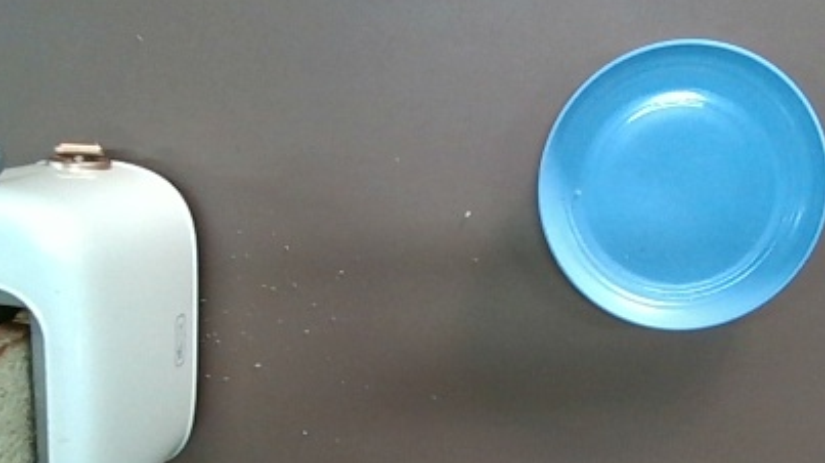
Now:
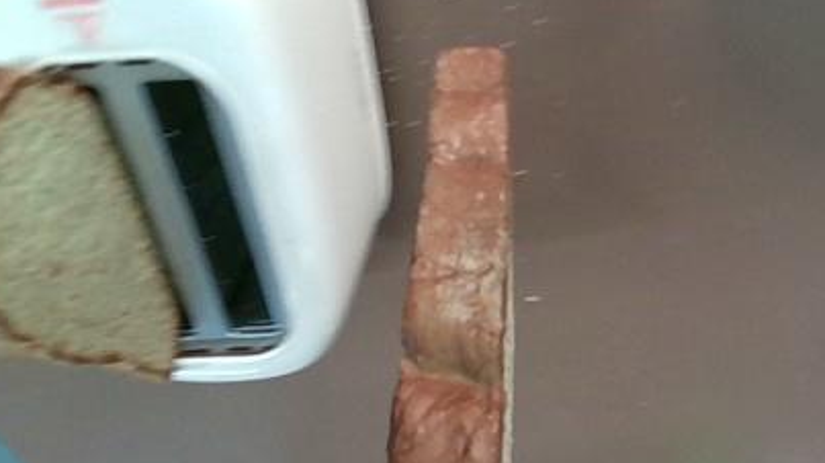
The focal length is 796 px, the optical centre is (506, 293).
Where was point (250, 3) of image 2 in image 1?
[78, 265]
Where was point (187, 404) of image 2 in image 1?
out of view
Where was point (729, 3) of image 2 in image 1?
[476, 328]
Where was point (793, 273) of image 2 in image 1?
out of view
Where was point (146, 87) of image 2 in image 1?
out of view
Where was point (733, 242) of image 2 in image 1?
out of view
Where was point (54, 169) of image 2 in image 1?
out of view
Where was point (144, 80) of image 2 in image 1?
out of view
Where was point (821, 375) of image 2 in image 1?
out of view
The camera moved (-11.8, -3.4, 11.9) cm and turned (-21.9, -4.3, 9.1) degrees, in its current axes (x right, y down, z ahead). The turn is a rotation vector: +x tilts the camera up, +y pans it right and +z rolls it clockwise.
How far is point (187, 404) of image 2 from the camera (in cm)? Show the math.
Same point in image 1: out of view, so can't triangulate
Depth ≈ 63.7 cm
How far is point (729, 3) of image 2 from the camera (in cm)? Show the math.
Same point in image 1: (476, 328)
Lens distortion: small
Without the rotation = (476, 328) rotated by (21.9, 4.3, -9.1) degrees = (517, 14)
Parallax in x = 517 − 729 = -212 px
Pixels from centre = 517 − 506 = 11 px
Depth = (focal length × move right − pixels from centre × move ahead) ÷ parallax = (796 × (-11.8) − 11 × 11.9) ÷ (-212) = (-9392.8 − 130.9) ÷ (-212) = -9523.7 ÷ (-212) = 44.9 cm
